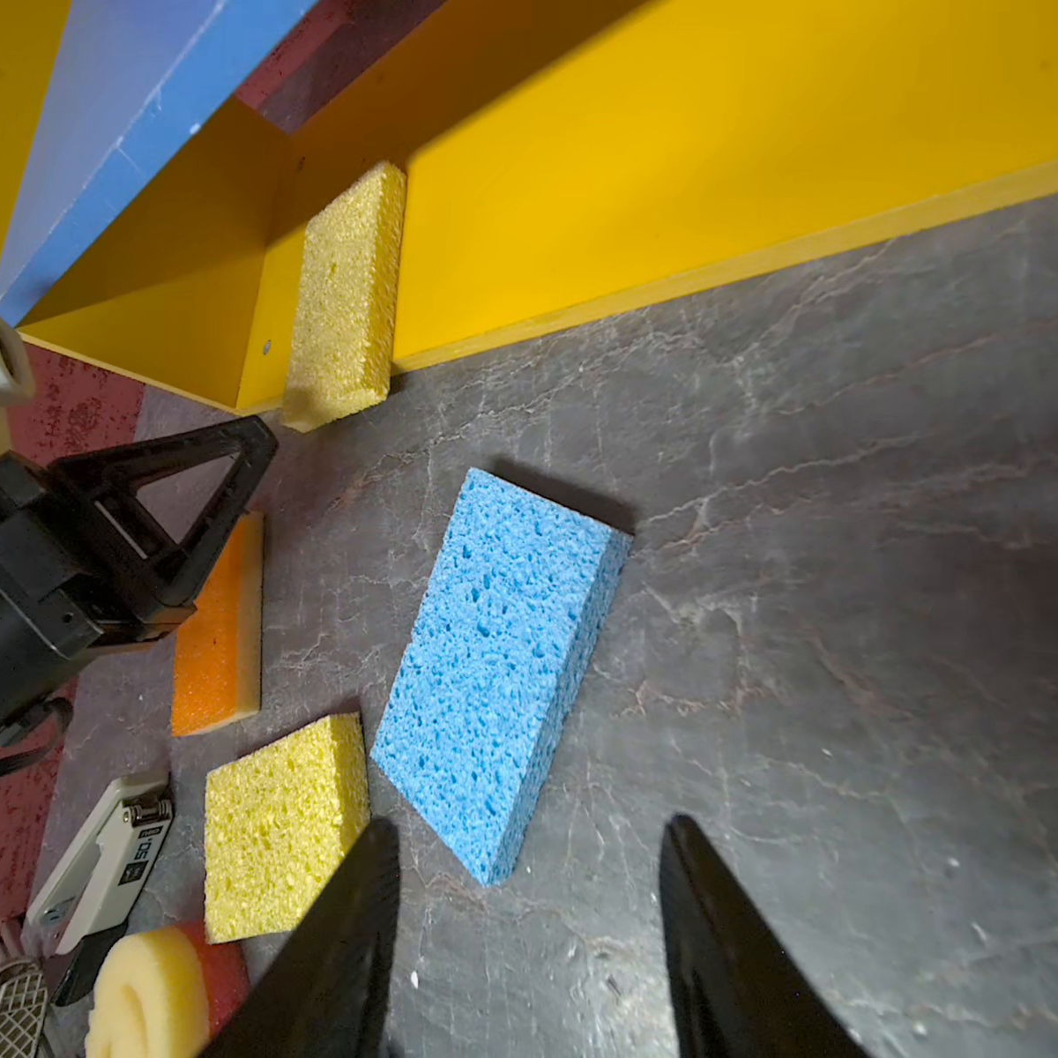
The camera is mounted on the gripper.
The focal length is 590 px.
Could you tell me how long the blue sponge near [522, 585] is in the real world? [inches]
4.7
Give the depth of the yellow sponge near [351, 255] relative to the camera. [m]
0.311
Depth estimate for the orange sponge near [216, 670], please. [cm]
33.4
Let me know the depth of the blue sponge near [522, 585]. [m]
0.213
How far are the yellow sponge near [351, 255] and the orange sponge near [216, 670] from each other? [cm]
22.5
